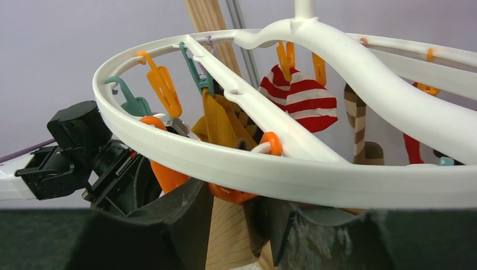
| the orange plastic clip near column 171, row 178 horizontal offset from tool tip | Left: 3.8 centimeters |
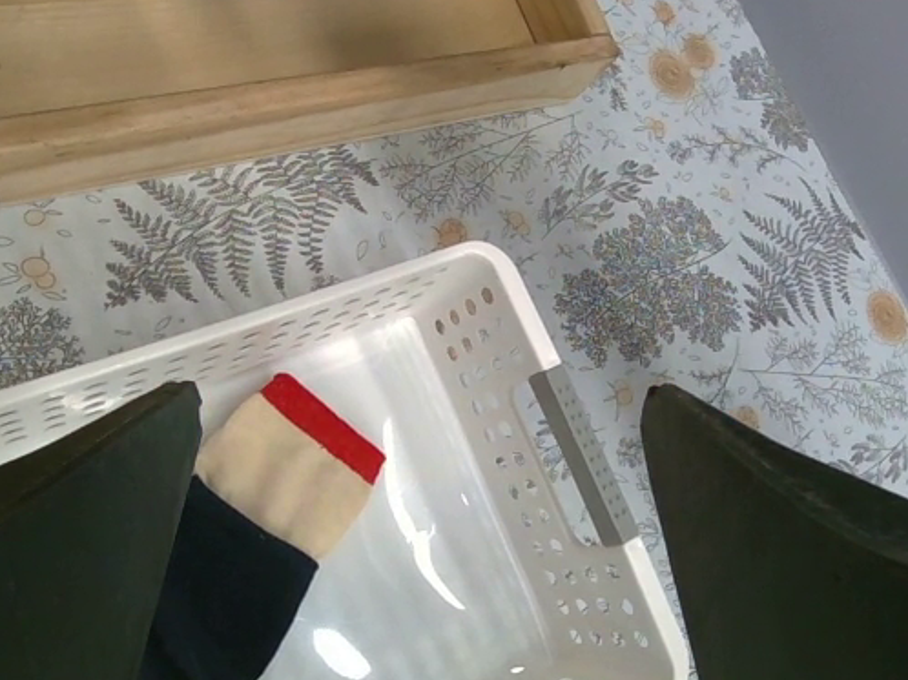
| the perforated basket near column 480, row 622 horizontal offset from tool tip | Right: 2.4 centimeters |
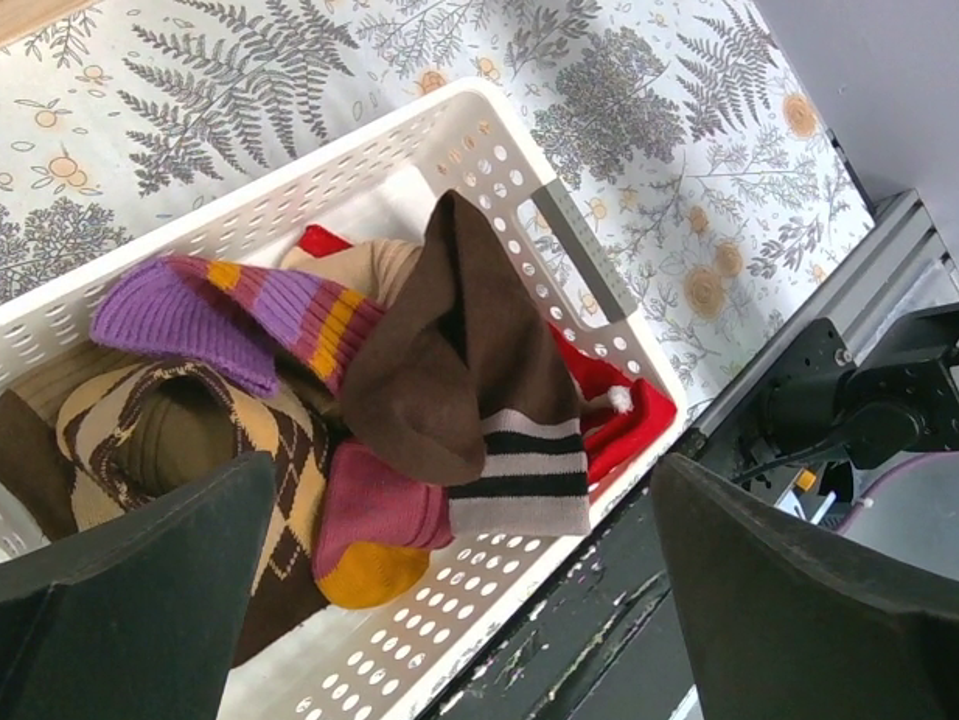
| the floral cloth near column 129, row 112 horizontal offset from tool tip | Left: 17.0 centimeters |
